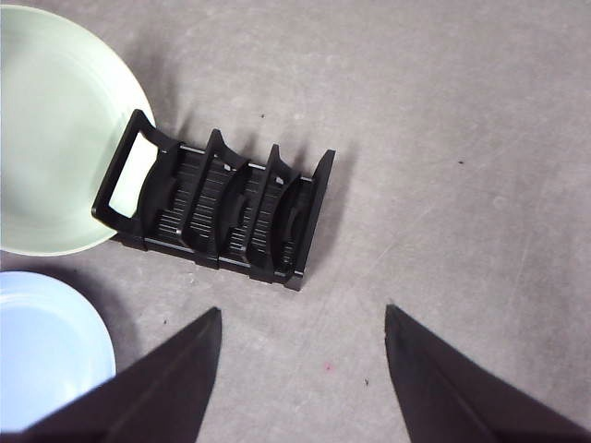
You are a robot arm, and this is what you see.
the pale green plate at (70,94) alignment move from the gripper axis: left: 0.211 m and up: 0.041 m
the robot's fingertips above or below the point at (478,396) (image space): above
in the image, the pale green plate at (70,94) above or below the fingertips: above
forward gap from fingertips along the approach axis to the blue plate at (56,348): 0.202 m
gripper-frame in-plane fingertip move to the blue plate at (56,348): left: 0.219 m and down: 0.169 m
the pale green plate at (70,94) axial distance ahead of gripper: 0.293 m
